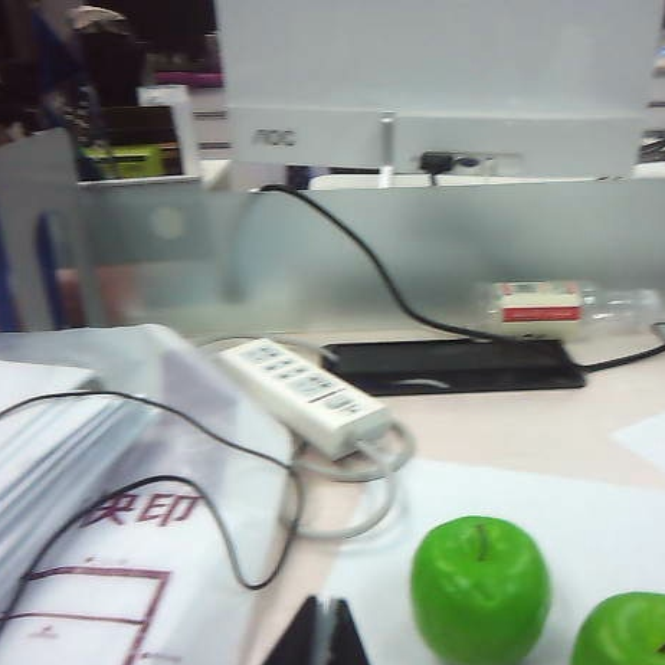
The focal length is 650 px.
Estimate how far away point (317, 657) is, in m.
0.088
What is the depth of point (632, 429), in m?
0.572
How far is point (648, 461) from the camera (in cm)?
53.4
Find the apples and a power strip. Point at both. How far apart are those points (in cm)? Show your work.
Apples: at (480, 593), depth ≈ 33.4 cm
Power strip: at (302, 395), depth ≈ 55.4 cm
Offset in the image plane ≈ 14.7 cm
Depth offset = 55.4 − 33.4 = 22.0 cm
Total distance = √(offset in the image plane² + depth offset²) = √(14.7² + 22.0²) = 26.5 cm
